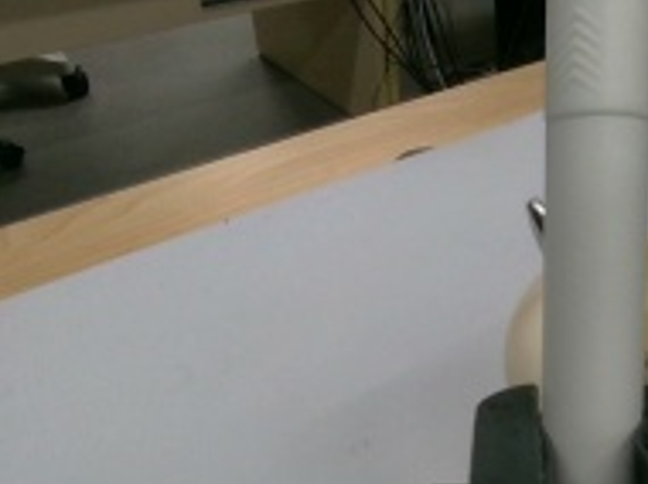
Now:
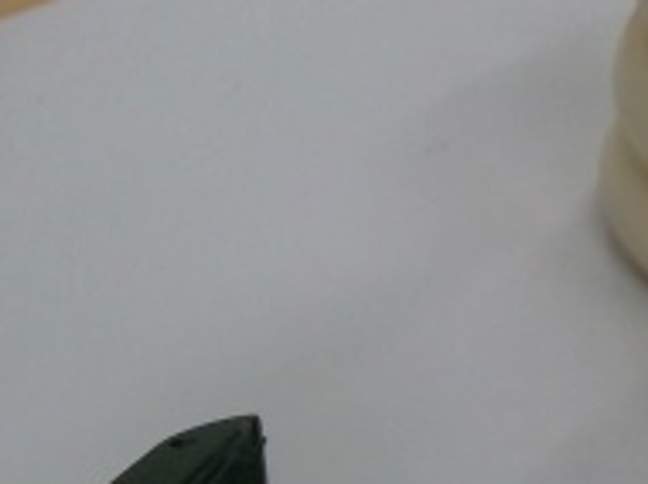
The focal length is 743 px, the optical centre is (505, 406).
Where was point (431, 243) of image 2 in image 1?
out of view
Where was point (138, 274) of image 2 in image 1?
out of view
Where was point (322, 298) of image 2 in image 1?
out of view
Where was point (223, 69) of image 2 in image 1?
[180, 357]
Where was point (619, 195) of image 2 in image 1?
out of view
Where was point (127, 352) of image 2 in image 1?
out of view
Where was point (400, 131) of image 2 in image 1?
[332, 422]
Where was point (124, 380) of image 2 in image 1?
out of view
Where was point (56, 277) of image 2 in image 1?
out of view
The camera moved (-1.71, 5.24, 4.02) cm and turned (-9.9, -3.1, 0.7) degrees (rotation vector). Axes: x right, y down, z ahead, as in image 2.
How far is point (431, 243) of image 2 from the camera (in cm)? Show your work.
Match in image 1: out of view, so can't triangulate
Depth ≈ 23.1 cm
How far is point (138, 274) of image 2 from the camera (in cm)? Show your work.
Match in image 1: out of view, so can't triangulate
Depth ≈ 22.2 cm
